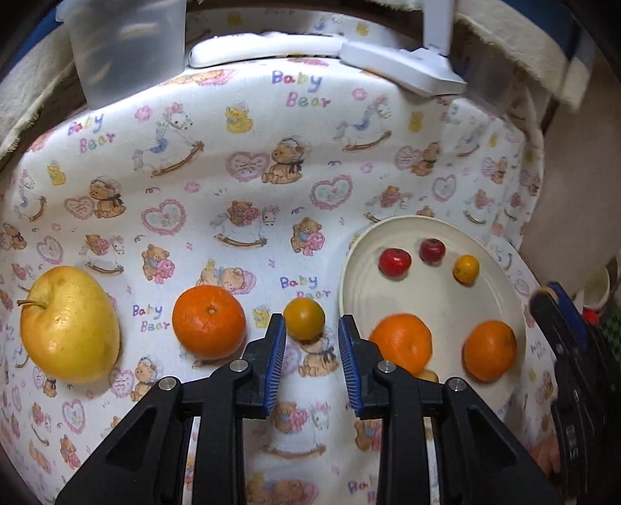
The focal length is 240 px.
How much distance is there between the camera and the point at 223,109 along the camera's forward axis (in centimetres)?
10.9

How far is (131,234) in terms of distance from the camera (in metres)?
0.150

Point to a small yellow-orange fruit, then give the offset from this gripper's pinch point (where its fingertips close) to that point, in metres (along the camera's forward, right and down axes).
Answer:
(304, 317), offset (0.024, -0.003, 0.004)

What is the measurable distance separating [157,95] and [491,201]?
0.343 meters

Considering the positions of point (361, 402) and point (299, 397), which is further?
point (299, 397)

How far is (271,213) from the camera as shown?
18.4 centimetres

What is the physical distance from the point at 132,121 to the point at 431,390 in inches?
7.48

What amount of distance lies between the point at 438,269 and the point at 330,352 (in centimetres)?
13.5

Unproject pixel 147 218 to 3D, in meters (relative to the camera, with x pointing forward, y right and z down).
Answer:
(0.146, -0.120, -0.031)

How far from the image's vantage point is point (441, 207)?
0.232 meters

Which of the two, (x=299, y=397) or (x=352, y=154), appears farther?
(x=352, y=154)

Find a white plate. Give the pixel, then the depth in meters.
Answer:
(411, 233), 0.223 meters

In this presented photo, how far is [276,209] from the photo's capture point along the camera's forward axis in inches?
7.20

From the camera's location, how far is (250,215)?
180 millimetres

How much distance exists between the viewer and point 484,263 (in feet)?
0.676

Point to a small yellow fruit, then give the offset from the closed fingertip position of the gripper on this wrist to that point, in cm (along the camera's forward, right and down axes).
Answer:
(466, 268), offset (6.3, 15.2, -2.6)

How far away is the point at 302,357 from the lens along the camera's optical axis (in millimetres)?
160

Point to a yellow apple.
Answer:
[70, 324]

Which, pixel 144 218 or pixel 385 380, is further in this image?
pixel 144 218

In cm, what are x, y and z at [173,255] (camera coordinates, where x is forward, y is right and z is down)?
(17.5, -11.2, -0.4)

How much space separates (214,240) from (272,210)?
5.3cm
